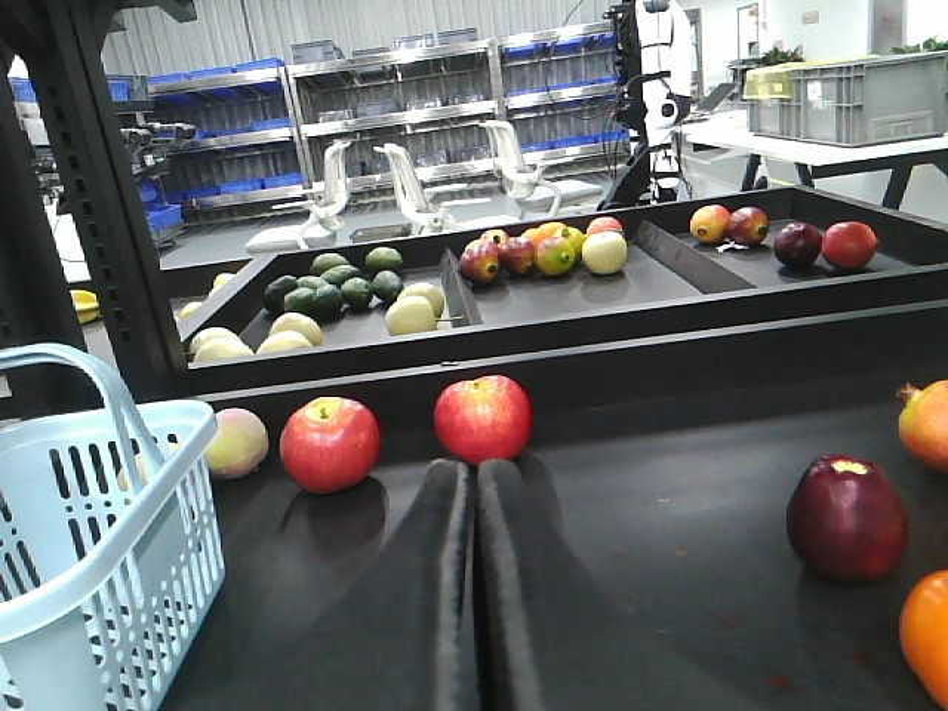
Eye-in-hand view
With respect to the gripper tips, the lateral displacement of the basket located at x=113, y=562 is 0.194 m left.
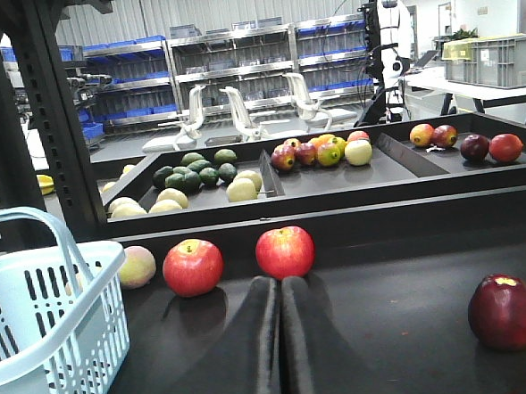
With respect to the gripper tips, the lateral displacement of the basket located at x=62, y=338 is 0.194 m left.
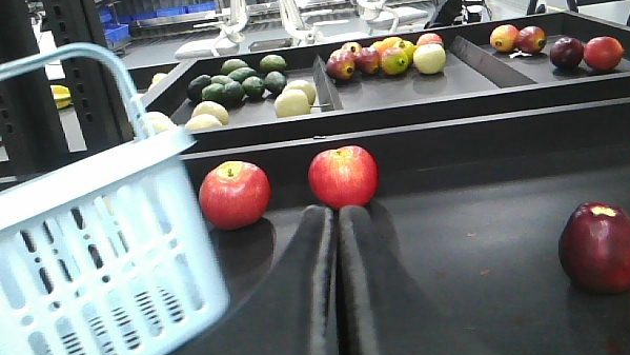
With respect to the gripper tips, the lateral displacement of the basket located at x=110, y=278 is 0.168 m left.
